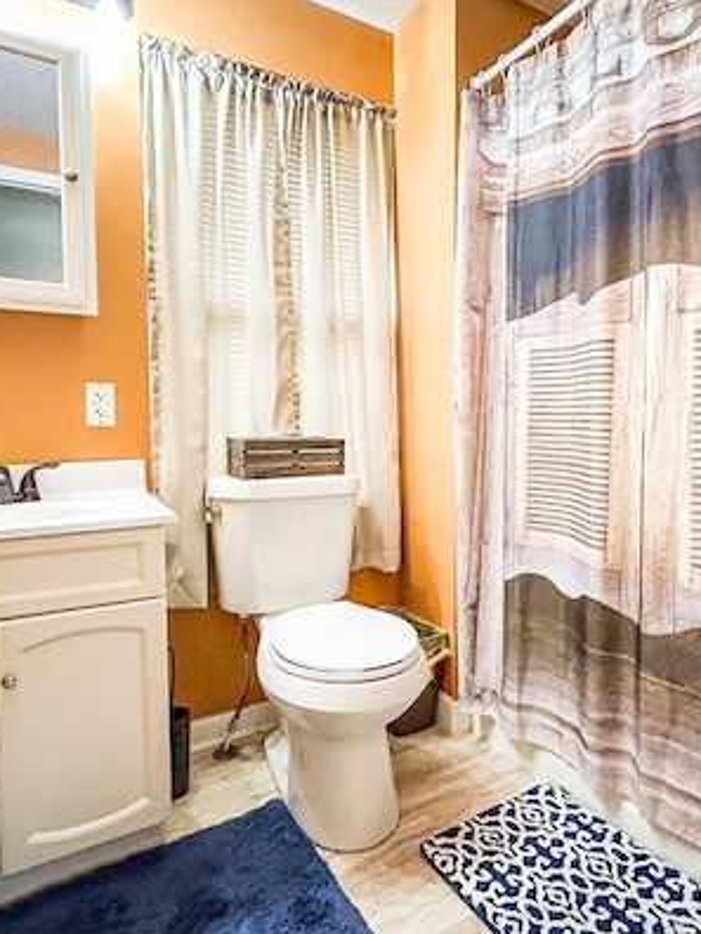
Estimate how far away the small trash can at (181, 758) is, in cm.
163.6
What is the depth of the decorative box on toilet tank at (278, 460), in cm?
173.8
